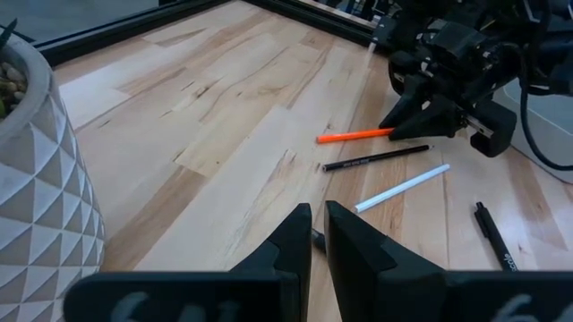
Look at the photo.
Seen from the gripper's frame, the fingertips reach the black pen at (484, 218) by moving 189 mm to the right, 98 mm down and 161 mm forward.
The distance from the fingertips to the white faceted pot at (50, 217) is 107 mm.
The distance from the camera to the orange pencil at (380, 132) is 367 mm.
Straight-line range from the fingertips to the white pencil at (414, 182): 242 mm.
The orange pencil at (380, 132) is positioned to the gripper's right.
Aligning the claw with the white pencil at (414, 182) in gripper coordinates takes 126 mm to the right and 71 mm down.
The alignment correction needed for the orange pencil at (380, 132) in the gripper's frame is 105 mm to the right and 33 mm down.
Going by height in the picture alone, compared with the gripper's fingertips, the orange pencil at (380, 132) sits higher.
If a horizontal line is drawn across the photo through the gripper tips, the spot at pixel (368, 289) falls below it.
